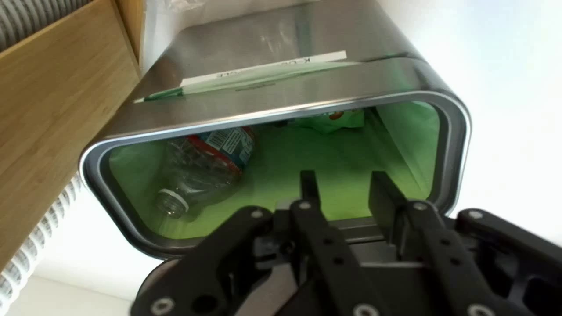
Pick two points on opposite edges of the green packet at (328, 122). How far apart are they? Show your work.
Real size ~ 6.5 cm
Opposite edges: (303, 127), (364, 116)
Apparent size = sqrt((364 - 303)**2 + (127 - 116)**2) = 62 px
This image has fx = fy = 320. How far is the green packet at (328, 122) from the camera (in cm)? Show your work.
Depth = focal length * real size / apparent size = 320 * 6.5 / 62 = 33.5 cm
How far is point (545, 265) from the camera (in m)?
0.095
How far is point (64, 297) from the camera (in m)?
0.741
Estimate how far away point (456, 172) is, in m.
0.197
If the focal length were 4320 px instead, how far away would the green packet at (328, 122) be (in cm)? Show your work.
Depth = focal length * real size / apparent size = 4320 * 6.5 / 62 = 452.9 cm
